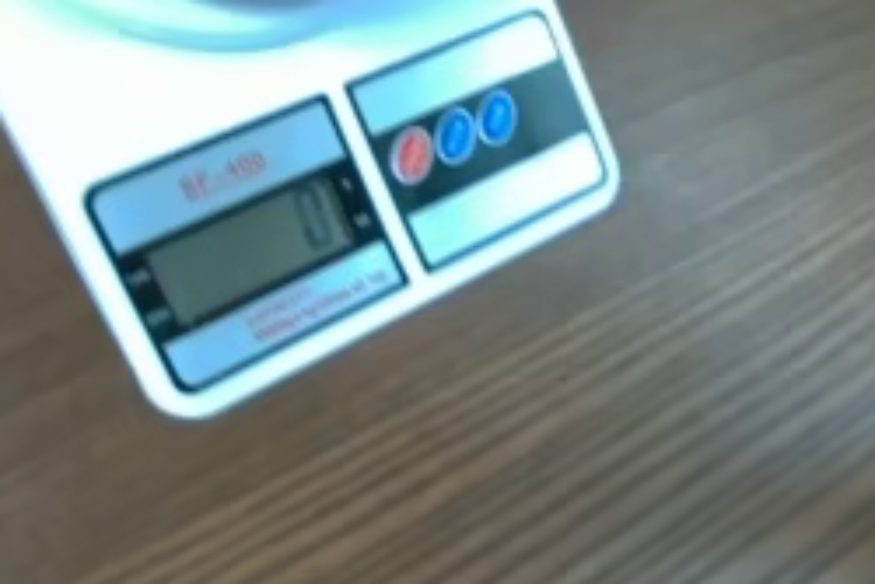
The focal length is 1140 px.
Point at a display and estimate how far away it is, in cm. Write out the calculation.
Pixel: (274, 236)
Edges: (162, 292), (342, 207)
Size in pixels = sqrt((342 - 162)^2 + (292 - 207)^2) = 199 px
True size: about 5.1 cm
Distance from the camera = focal length * true size / size in pixels = 1140 * 5.1 / 199 = 29.2 cm
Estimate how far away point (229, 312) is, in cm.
28.4
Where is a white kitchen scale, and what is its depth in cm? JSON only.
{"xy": [306, 155], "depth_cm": 29.4}
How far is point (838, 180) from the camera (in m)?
0.41
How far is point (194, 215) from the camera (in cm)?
27.9
